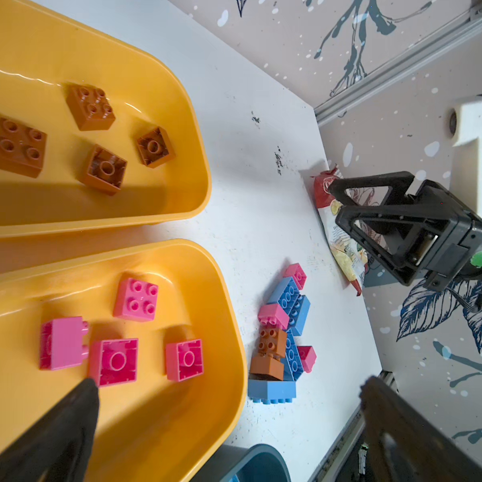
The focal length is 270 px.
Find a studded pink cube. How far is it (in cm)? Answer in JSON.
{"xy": [138, 293], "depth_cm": 24.8}
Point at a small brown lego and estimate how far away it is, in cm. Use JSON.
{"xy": [20, 141], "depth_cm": 21.0}
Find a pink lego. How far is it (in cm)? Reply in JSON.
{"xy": [63, 348], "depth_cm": 18.6}
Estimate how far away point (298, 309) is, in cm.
42.6
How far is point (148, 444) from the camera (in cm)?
23.2
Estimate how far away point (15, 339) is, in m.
0.193
